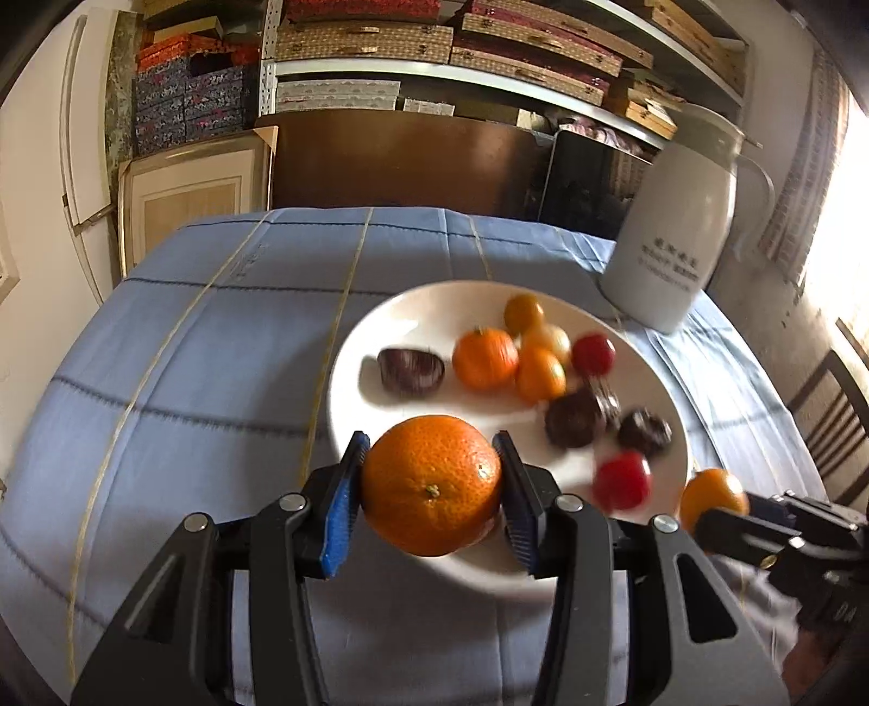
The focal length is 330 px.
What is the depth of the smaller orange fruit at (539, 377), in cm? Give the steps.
Physical size ≈ 3.8 cm
Endpoints: (537, 346), (542, 401)
Size in pixels = √((542 − 537)² + (401 − 346)²) = 55 px
Depth = focal length × physical size ÷ size in pixels = 330 × 3.8 ÷ 55 = 22.8 cm
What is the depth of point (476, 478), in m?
0.089
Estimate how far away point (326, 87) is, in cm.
74.2
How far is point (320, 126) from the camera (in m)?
0.795
